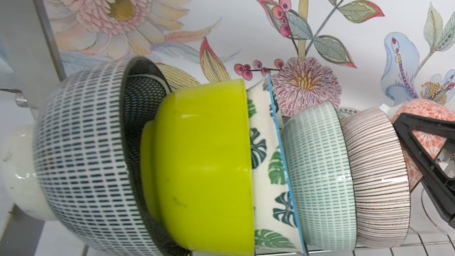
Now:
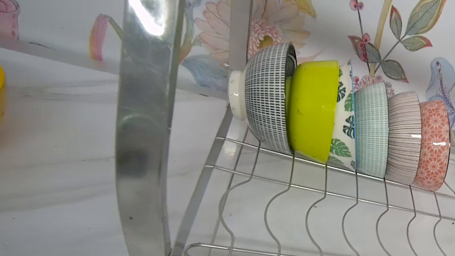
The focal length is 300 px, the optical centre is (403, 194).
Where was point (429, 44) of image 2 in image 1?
[379, 13]
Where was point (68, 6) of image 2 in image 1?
out of view
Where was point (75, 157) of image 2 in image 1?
out of view
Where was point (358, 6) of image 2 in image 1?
out of view
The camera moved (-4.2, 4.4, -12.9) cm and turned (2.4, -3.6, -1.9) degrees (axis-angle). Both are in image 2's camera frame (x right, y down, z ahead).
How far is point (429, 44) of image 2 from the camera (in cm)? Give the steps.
Same point in image 1: (379, 13)
Lens distortion: small, but non-square pixels can throw off triangulation
Depth ~ 49.3 cm
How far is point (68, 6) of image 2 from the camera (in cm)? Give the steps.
Same point in image 1: out of view, so can't triangulate
Depth ~ 34.8 cm
